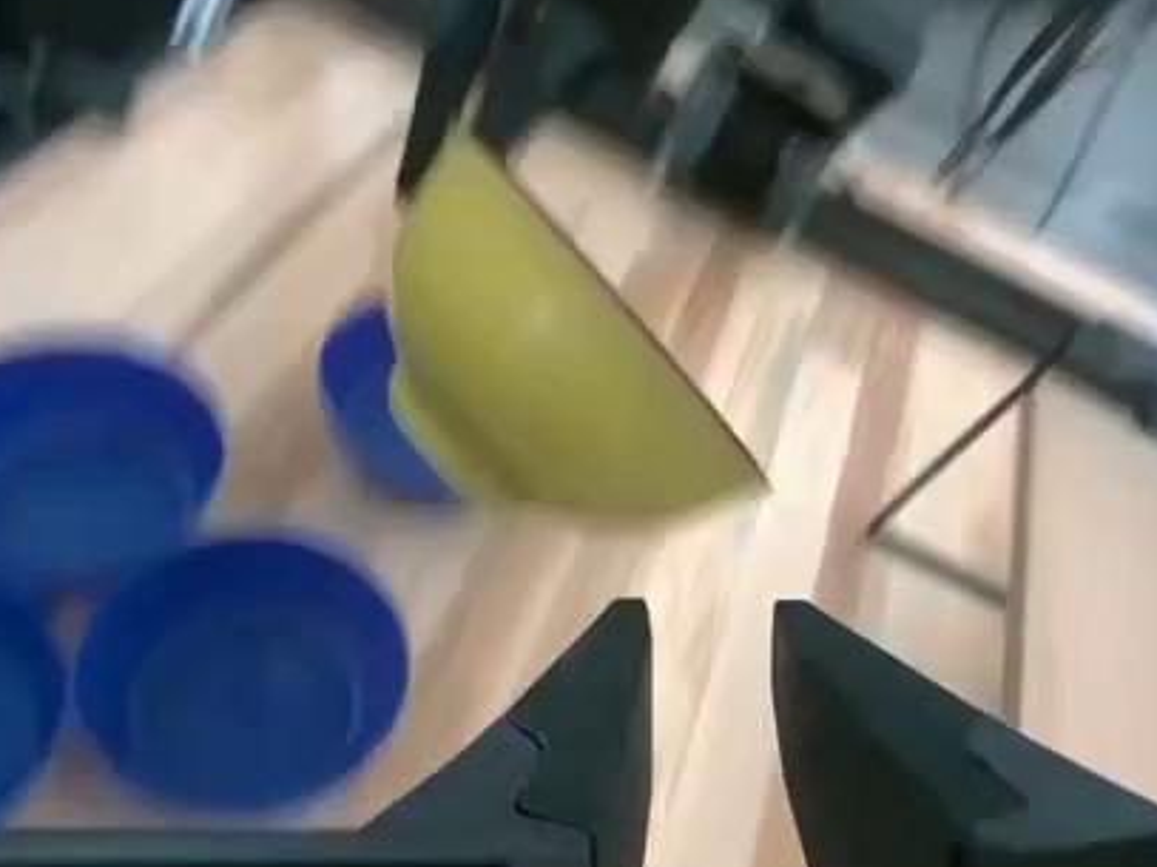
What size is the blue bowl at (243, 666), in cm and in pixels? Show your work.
Actual span ≈ 10.9 cm
Edges: (181, 552), (303, 796)
Span in the image = √((303 − 181)² + (796 − 552)²) = 273 px
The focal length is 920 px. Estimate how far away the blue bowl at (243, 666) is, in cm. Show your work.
Depth = focal length × actual span ÷ span in the image = 920 × 10.9 ÷ 273 = 36.7 cm
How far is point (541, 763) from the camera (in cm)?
6.7
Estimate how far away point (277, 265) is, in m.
0.51
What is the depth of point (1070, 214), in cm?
282.9
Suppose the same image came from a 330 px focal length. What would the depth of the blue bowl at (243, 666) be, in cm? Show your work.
Depth = focal length × actual span ÷ span in the image = 330 × 10.9 ÷ 273 = 13.2 cm
